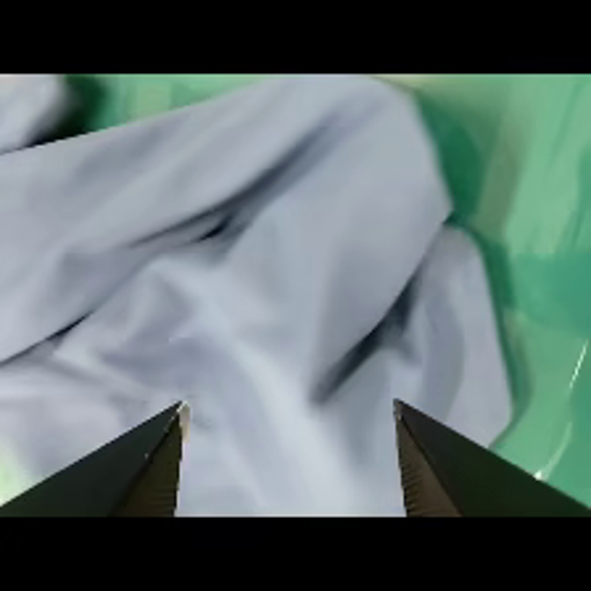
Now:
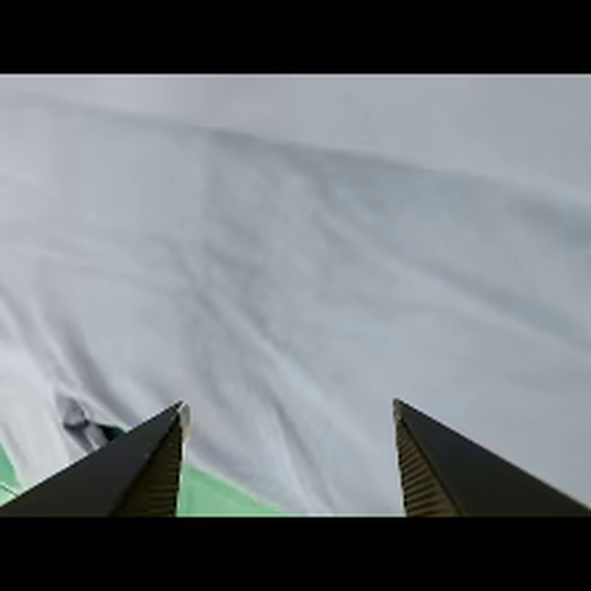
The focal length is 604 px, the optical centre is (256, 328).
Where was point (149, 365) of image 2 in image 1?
[99, 378]
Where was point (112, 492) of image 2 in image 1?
on the gripper
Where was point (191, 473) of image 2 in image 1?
hidden
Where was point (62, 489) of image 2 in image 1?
on the gripper
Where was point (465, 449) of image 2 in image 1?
on the gripper
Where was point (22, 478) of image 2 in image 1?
out of view
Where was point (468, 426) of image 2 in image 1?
hidden
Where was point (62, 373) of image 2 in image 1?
out of view
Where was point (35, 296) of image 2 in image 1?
out of view
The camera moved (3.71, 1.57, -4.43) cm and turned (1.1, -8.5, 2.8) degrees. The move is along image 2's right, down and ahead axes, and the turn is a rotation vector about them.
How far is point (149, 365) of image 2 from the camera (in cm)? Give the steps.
In image 1: (99, 378)
Lens distortion: small
Corrected for the turn = (99, 378) rotated by (-1.1, 8.5, -2.8) degrees = (194, 394)
Parallax in x = 194 - 149 = 45 px
Pixels from centre = 194 - 256 = -62 px
Depth = (focal length · move right - pixels from centre · move ahead) / parallax = (604 · 3.71 - (-62) · (-4.43)) / 45 = (2240.84 - 274.66) / 45 = 1966.18 / 45 = 43.7 cm
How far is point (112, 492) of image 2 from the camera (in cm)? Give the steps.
In image 1: it moves with the camera, so can't triangulate
Depth by eye ≈ 11.6 cm
